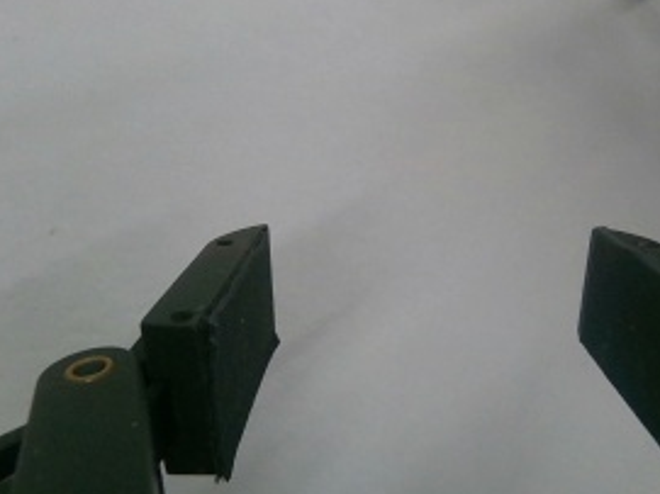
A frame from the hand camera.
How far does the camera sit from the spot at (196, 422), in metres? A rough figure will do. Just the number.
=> 0.07
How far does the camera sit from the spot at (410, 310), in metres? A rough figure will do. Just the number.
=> 0.17
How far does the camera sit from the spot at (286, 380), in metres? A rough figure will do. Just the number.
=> 0.15
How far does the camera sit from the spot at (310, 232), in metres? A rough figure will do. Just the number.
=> 0.17
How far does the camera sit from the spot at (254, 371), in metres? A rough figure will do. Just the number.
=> 0.09
